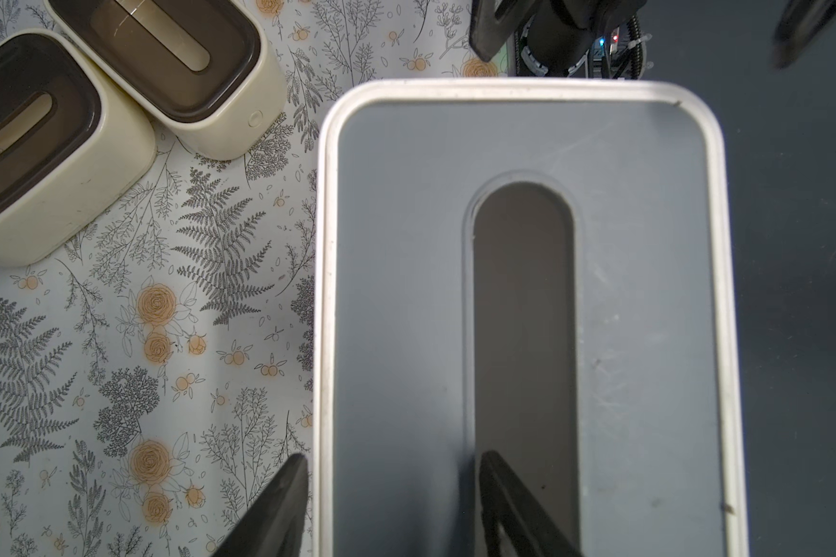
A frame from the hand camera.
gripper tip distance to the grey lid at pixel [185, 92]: 0.320 metres.
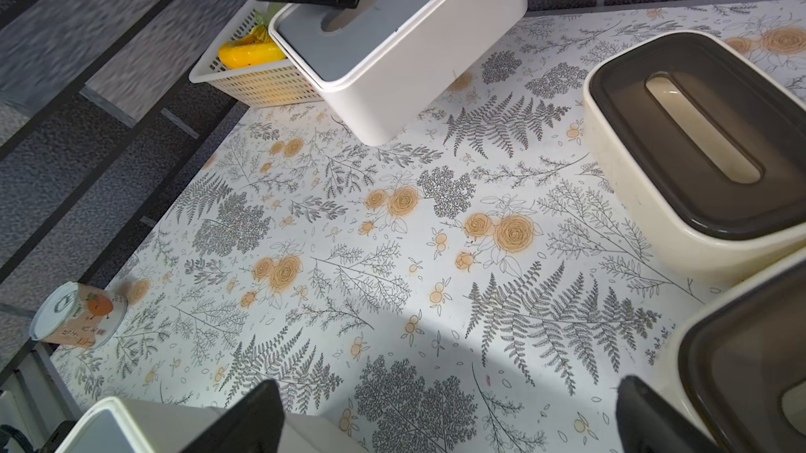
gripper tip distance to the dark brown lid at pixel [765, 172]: 0.258 metres.
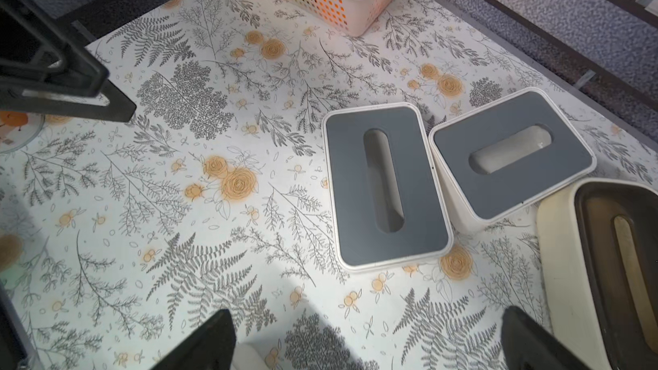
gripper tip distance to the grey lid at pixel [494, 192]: 0.262 metres.
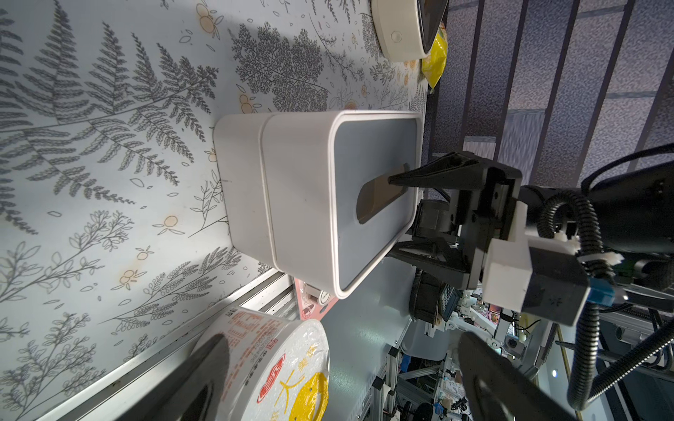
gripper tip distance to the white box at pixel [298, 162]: 0.095 metres.
